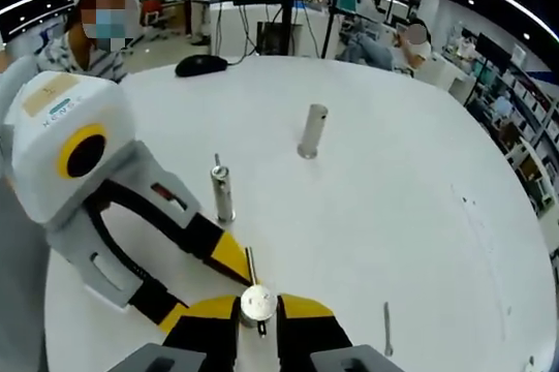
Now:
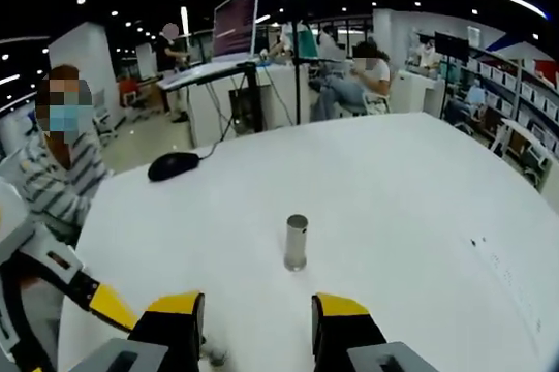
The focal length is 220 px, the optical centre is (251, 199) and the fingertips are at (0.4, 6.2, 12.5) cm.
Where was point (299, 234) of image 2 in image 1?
[318, 119]
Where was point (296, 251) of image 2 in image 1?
[311, 137]
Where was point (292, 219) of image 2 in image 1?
[314, 107]
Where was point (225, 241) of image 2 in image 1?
[245, 126]
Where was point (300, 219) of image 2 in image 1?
[320, 108]
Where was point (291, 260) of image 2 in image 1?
[304, 150]
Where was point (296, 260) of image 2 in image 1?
[308, 151]
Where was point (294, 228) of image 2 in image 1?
[315, 114]
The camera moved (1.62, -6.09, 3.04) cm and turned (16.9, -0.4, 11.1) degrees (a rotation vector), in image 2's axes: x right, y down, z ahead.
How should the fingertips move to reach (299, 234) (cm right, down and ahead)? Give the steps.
Same point in image 1: (318, 119)
Lens distortion: too large to triangulate
Depth by eye ~ 19.2 cm
Right of the camera = (x - centre x) * depth / focal length = (299 - 251) * 19.2 / 220 = 4.2 cm
Down from the camera = (y - centre y) * depth / focal length = (234 - 199) * 19.2 / 220 = 3.1 cm
Offset = (right, down, depth) - fingertips = (4.2, 3.1, 19.2) - (0.4, 6.2, 12.5) = (3.8, -3.1, 6.7) cm
Between the fingers? no
